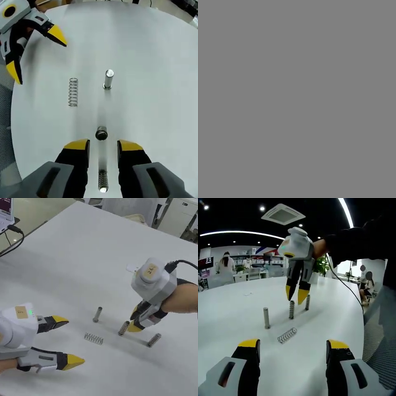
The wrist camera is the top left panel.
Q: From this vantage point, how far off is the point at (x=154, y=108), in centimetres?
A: About 18.1 centimetres from the camera.
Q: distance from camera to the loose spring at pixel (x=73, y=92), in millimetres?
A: About 190 millimetres.
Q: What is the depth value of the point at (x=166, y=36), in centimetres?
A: That's 22.3 centimetres.
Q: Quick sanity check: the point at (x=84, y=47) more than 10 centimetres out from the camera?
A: yes
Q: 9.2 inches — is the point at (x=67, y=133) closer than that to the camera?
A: yes
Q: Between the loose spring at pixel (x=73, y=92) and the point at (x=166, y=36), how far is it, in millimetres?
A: It comes to 332 millimetres.
